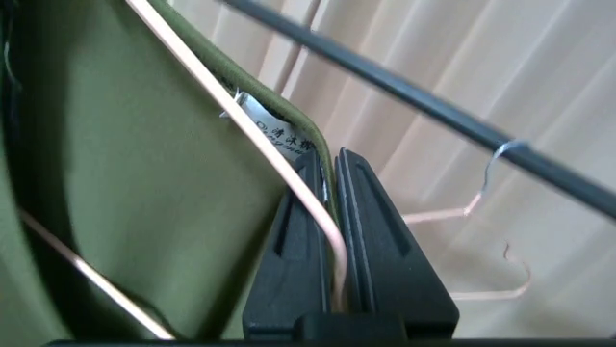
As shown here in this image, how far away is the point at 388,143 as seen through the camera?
543 millimetres

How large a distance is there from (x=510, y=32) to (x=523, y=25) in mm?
15

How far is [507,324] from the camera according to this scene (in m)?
0.576

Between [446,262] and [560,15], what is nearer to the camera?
[560,15]

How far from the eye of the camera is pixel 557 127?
0.444 metres

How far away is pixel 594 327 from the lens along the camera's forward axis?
1.708 ft

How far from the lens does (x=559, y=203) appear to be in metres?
0.478

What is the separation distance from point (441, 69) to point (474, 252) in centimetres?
32.2

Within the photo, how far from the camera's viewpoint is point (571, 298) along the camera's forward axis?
1.704 ft

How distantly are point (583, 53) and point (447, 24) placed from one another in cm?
17.4

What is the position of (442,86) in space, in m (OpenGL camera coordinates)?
(0.208, 0.134, -0.479)

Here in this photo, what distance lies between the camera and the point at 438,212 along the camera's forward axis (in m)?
0.555

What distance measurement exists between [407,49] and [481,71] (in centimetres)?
11.2

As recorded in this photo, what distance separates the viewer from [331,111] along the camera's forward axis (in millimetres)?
566

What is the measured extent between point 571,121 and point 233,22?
563mm

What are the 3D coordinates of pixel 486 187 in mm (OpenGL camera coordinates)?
(290, -22, -503)

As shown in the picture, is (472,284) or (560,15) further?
(472,284)

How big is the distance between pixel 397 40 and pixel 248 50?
10.68 inches

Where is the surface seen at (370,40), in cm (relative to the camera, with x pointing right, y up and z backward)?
(10.0, 21.1, -49.6)

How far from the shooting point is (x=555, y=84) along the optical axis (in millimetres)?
425
